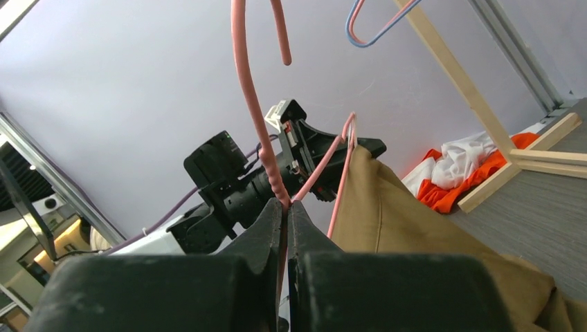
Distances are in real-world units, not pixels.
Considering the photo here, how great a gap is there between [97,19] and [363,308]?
33.79 inches

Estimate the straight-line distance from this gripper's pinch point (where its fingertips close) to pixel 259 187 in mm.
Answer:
223

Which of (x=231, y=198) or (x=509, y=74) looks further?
(x=509, y=74)

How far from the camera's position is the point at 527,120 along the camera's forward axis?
2.341 feet

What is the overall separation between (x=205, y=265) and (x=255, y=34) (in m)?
0.724

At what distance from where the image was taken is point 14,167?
0.674 meters

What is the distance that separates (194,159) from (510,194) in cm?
53.8

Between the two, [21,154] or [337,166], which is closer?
[337,166]

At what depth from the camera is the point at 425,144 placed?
72.5 centimetres

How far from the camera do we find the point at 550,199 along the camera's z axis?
1.505ft

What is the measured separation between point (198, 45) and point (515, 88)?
29.52 inches

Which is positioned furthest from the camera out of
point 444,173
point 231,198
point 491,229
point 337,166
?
point 444,173

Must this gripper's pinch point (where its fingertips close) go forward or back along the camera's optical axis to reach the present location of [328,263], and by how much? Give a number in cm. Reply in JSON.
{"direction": "back", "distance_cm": 11.5}

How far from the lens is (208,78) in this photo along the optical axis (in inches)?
27.47

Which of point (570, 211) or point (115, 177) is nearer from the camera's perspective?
point (570, 211)

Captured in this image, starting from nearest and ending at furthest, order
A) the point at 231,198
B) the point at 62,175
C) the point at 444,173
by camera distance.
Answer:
the point at 231,198 < the point at 444,173 < the point at 62,175

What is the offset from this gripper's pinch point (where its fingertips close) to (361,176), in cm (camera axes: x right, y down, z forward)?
(7.5, -1.2, 14.9)

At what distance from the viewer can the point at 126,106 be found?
709mm

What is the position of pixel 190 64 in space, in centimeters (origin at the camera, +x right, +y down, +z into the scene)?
(-23.2, -24.4, 69.2)

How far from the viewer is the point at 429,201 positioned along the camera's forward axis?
62.7 centimetres

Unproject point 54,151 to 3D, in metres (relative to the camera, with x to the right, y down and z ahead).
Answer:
(-0.578, -0.044, 0.727)

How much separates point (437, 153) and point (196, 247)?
1.932ft

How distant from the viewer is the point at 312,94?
2.310 feet

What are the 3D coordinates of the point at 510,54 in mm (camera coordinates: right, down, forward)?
(505, -263, 678)

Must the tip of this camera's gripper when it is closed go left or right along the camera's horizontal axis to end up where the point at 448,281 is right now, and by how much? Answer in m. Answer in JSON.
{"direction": "right", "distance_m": 0.020}

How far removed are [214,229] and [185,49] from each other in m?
0.486

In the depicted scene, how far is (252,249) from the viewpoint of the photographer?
84mm
